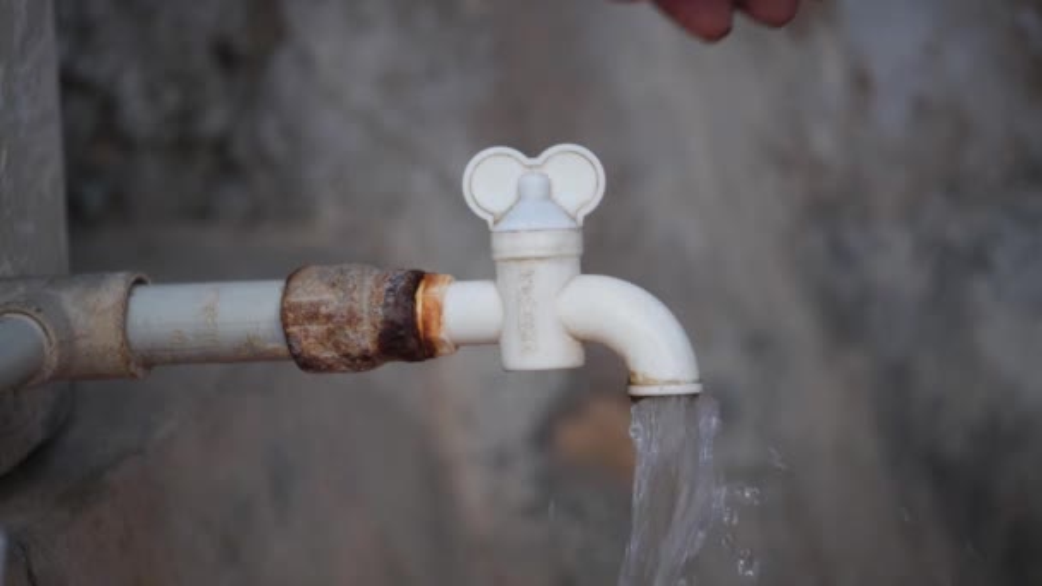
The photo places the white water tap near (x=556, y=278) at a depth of twenty-four inches.
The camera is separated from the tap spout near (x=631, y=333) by twenty-four inches.
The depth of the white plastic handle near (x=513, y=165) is twenty-five inches.
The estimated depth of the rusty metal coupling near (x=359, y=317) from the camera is twenty-five inches.
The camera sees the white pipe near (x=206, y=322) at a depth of twenty-five inches.
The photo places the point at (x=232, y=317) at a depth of twenty-five inches.
